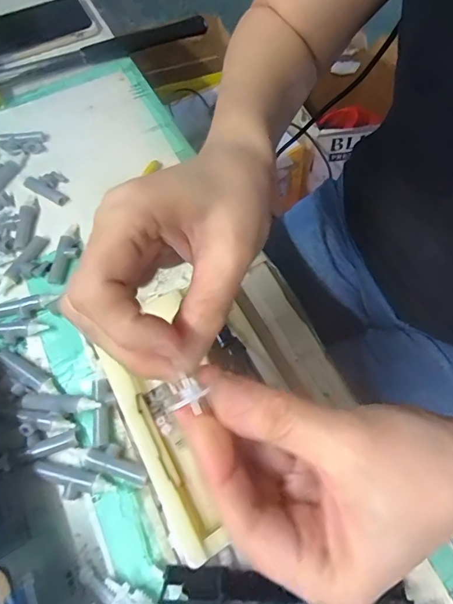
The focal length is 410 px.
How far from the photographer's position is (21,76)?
383 mm

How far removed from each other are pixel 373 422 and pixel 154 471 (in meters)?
0.13

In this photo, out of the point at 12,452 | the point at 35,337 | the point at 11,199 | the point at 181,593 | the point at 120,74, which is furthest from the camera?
the point at 120,74

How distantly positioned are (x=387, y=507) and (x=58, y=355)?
0.22 m

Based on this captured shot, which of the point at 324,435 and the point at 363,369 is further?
the point at 363,369

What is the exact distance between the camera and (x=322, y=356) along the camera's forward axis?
276 mm

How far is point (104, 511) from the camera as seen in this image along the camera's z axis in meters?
0.25

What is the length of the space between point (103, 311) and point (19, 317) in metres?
0.19

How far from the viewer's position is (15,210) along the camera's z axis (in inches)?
13.22

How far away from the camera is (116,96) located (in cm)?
38.4

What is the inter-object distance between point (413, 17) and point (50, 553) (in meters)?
0.36

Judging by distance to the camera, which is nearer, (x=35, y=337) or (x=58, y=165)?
(x=35, y=337)

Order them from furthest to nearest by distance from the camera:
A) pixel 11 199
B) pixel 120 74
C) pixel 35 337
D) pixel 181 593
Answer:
pixel 120 74 > pixel 11 199 > pixel 35 337 > pixel 181 593

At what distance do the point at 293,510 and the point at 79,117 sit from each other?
14.45 inches

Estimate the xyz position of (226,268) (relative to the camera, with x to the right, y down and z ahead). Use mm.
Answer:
(1, -14, 161)

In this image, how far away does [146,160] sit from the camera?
1.166 feet

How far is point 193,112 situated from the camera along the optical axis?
0.74m

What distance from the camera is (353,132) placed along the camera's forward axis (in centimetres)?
71.6

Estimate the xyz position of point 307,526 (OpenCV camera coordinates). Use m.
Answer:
(0.029, 0.075, 0.154)

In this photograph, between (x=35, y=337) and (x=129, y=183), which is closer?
(x=129, y=183)

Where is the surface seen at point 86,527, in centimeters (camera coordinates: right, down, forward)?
(-7.4, 11.8, 25.0)

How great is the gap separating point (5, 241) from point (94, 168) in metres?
0.09

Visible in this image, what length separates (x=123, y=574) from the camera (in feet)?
0.79
